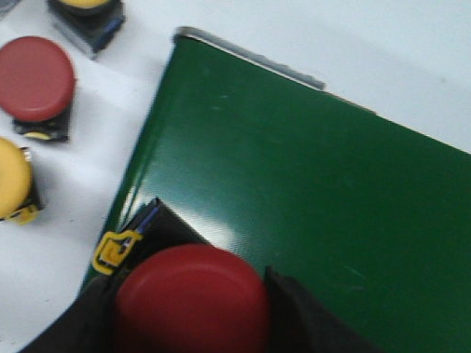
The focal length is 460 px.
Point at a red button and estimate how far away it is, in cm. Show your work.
Position in the image: (31, 74)
Opposite edges: (18, 38), (45, 119)
Apparent size = sqrt((45 - 18)^2 + (119 - 38)^2) = 85 px
True size: about 3.8 cm
Distance = focal length * true size / apparent size = 460 * 3.8 / 85 = 20.6 cm
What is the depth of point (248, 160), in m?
0.228
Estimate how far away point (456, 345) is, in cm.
24.6
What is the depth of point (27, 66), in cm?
20.8
